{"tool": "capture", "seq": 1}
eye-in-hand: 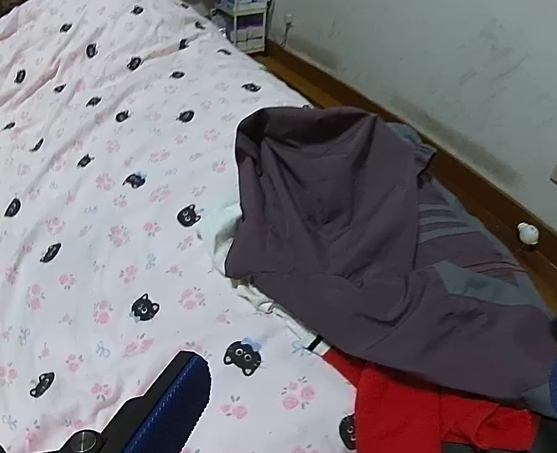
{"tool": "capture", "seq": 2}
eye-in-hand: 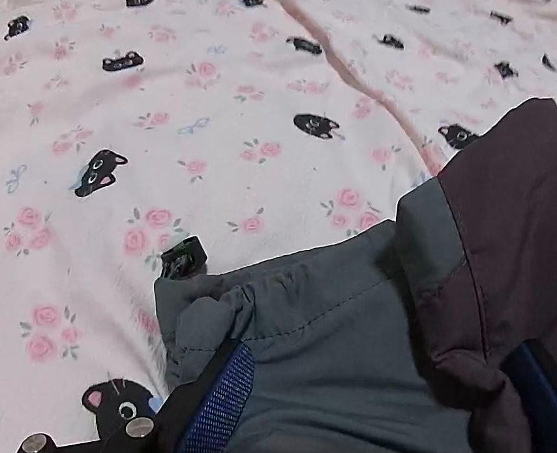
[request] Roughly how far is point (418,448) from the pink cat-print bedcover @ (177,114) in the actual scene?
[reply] 205 mm
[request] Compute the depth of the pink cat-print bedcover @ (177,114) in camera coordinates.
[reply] 222 mm
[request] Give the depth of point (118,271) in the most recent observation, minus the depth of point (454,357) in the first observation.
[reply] -135 mm
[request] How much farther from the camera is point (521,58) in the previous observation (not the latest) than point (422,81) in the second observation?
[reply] 604 mm
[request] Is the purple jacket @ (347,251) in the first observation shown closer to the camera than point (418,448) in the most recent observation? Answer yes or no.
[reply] no
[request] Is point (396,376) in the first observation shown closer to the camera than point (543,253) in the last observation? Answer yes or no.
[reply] no
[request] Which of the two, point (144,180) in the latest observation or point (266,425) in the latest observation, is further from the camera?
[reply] point (144,180) in the latest observation
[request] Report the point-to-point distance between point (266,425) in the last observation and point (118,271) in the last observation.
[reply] 79 mm
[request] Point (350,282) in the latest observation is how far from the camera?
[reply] 119 mm
